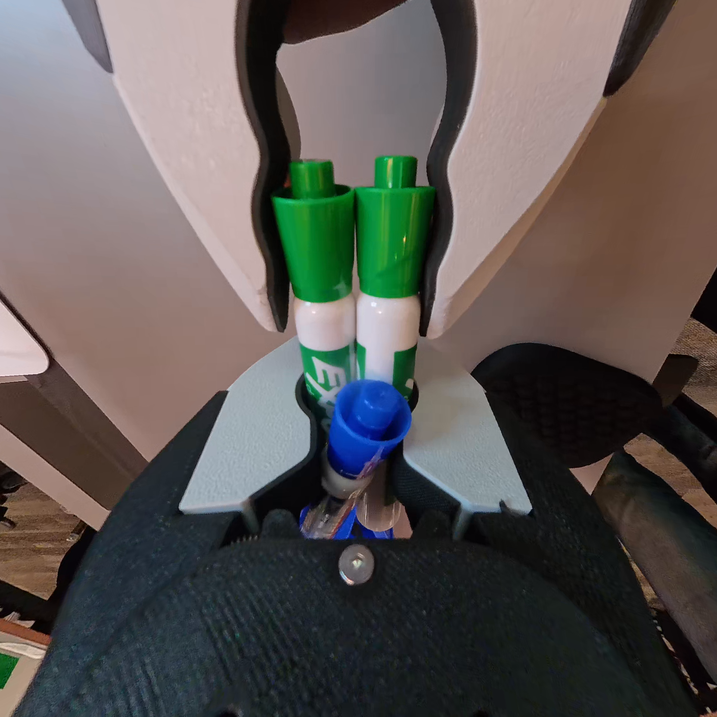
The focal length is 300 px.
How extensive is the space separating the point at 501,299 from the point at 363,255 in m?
0.21

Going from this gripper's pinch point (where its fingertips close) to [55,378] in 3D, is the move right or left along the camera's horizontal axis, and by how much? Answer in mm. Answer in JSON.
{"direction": "left", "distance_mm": 306}

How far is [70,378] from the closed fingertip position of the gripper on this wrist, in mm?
333

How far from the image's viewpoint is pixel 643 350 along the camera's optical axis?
0.26 metres

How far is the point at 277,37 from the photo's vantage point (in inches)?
2.23

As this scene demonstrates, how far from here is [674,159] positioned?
0.591ft

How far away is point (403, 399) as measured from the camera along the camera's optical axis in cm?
7.4

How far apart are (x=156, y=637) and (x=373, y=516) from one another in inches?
3.20

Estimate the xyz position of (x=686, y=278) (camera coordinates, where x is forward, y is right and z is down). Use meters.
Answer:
(0.221, 0.242, -0.059)

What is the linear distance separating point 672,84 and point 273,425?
265 mm

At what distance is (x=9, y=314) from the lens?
25.8 cm

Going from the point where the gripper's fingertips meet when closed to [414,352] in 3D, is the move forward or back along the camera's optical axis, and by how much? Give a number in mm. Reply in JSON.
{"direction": "back", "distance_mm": 64}

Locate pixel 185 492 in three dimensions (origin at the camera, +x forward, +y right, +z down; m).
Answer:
(0.064, -0.037, 0.029)

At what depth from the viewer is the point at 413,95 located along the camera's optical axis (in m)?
0.17

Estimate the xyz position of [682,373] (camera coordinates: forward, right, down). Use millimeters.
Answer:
(375, 404, 19)

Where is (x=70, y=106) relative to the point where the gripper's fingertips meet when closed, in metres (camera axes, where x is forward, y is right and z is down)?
(0.032, -0.169, -0.139)

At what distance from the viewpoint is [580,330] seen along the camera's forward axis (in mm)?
251

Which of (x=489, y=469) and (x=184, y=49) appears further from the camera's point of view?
(x=489, y=469)

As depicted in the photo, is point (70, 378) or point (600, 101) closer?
point (600, 101)

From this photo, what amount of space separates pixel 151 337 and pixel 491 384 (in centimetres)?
30.8

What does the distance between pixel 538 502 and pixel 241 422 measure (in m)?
0.07

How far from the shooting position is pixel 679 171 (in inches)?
7.22

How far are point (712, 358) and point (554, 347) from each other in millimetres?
1468

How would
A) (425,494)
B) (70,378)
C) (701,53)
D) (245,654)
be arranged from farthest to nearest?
(70,378)
(701,53)
(425,494)
(245,654)

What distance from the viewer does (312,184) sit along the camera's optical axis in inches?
2.29

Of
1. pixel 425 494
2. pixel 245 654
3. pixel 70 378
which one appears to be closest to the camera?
pixel 245 654
